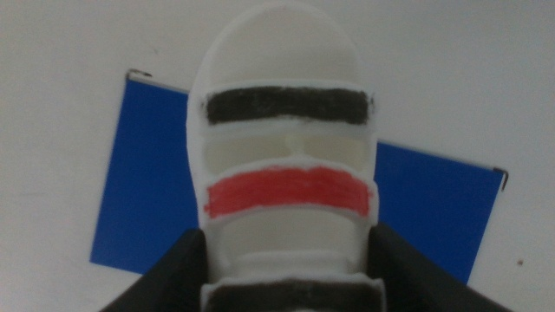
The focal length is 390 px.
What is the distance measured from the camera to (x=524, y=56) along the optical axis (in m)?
0.191

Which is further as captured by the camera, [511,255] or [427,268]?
[511,255]

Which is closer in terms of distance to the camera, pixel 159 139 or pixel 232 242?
pixel 232 242

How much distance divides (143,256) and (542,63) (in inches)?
8.65

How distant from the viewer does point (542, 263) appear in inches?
8.03

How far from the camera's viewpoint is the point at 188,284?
0.096 meters

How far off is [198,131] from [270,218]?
31mm

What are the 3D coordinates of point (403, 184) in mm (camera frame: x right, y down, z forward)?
(61, 13, 198)

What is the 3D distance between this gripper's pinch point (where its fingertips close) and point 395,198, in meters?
0.096

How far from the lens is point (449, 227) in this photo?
20.1 cm

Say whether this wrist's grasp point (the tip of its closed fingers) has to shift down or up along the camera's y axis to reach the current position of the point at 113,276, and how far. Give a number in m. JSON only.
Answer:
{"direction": "down", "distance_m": 0.032}

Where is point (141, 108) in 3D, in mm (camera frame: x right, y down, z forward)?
(-68, -24, 190)

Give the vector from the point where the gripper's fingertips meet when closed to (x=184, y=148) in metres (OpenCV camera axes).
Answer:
(-0.052, -0.033, 0.074)

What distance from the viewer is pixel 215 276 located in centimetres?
10.2

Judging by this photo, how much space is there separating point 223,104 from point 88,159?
0.120m

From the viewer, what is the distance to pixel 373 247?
109 millimetres

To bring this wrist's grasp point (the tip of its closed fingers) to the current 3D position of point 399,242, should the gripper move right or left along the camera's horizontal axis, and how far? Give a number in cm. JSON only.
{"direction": "right", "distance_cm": 2.7}

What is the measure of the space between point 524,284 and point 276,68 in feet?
0.608

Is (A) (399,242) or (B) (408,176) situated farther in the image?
(B) (408,176)

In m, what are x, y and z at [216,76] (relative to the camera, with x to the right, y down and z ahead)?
(-0.018, -0.023, 0.109)

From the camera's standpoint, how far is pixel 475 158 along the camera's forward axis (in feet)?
0.645

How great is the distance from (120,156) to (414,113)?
0.146m

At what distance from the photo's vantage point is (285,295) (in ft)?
0.295

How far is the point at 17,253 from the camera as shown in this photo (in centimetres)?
19.8

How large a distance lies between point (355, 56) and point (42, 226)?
0.175m
